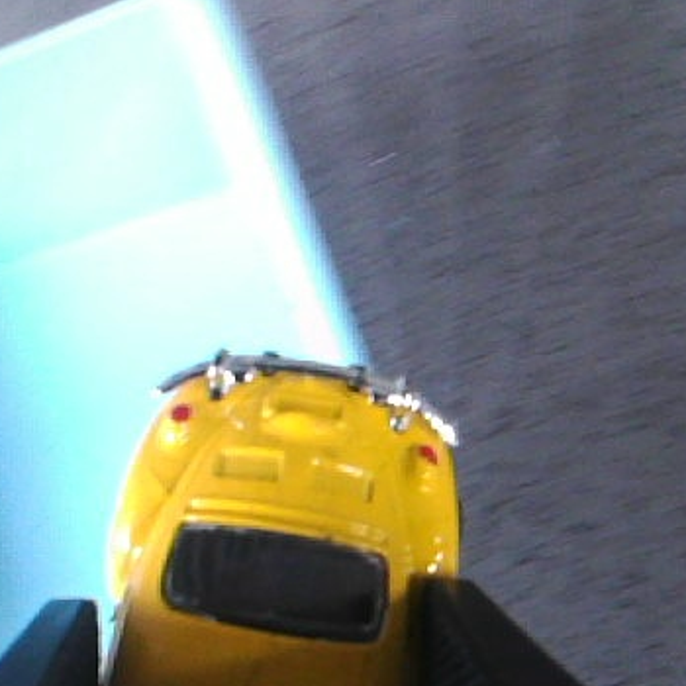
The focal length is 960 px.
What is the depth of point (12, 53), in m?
0.26
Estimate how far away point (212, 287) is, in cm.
34.2
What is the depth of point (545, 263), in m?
0.33
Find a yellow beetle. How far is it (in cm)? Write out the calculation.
Location: (287, 502)
Endpoints: (117, 629), (413, 664)
Size in the image = √((413 − 117)² + (664 − 629)²) = 298 px
Physical size ≈ 3.5 cm
Depth = focal length × physical size / size in the image = 960 × 3.5 / 298 = 11.3 cm
